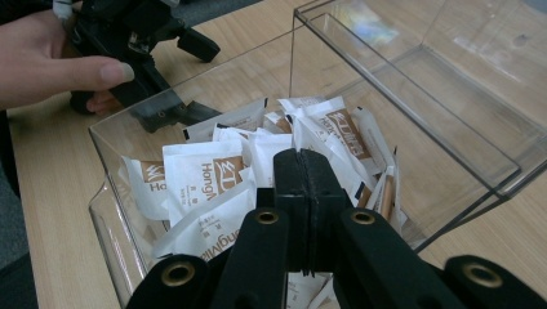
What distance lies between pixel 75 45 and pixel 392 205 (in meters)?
0.23

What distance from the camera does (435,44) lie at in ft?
1.03

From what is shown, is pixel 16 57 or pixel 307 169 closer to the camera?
pixel 307 169

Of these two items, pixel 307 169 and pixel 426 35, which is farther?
pixel 426 35

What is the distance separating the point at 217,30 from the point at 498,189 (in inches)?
12.92

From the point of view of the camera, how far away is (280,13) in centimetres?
36.0

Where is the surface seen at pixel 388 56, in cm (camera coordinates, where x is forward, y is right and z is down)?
(30.9, 12.8, -10.9)

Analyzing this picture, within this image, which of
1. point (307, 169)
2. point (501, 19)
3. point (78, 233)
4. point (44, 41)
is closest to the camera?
point (307, 169)

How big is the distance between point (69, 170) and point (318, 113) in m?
0.23

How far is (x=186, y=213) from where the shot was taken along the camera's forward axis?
0.16 m

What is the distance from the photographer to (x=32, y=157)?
0.854ft

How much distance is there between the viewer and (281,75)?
22.7 centimetres

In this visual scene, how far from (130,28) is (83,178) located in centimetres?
13.9

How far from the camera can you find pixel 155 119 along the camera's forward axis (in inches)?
7.03

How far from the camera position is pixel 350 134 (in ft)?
0.66

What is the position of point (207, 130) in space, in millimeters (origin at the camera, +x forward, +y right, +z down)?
(202, -47, -17)

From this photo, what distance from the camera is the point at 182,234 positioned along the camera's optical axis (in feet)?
0.46

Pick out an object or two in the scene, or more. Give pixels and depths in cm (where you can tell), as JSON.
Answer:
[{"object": "white sachets", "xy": [194, 175], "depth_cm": 17.1}, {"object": "clear box", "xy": [399, 97]}]
